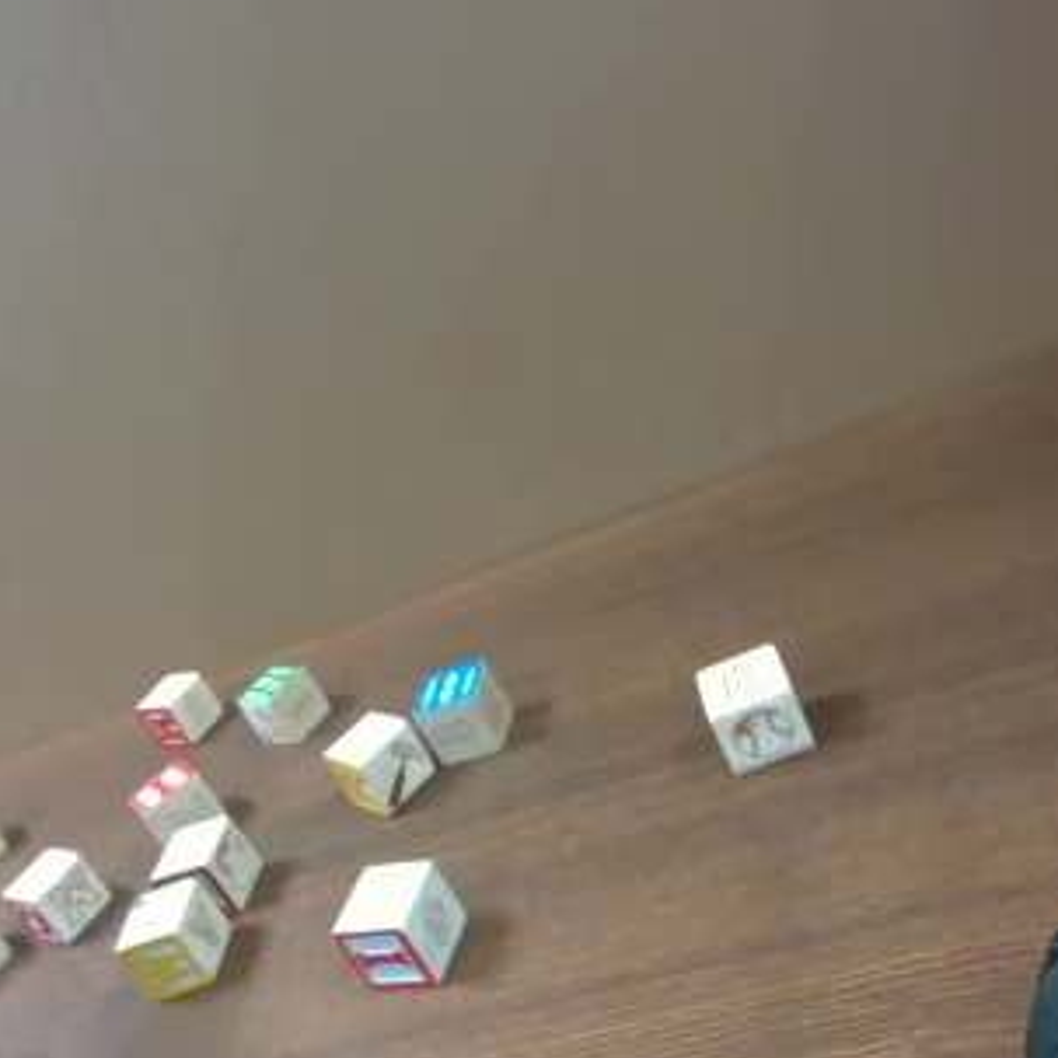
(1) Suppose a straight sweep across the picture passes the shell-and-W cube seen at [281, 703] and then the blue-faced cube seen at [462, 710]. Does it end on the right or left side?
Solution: right
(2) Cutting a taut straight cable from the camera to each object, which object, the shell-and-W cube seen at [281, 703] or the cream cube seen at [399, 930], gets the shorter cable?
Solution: the cream cube
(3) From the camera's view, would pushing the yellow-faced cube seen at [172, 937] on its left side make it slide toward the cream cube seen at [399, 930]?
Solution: yes
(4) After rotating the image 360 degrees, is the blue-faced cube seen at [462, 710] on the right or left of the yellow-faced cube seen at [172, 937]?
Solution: right
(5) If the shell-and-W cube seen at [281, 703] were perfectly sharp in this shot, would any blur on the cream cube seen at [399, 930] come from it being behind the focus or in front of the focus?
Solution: in front of the focus
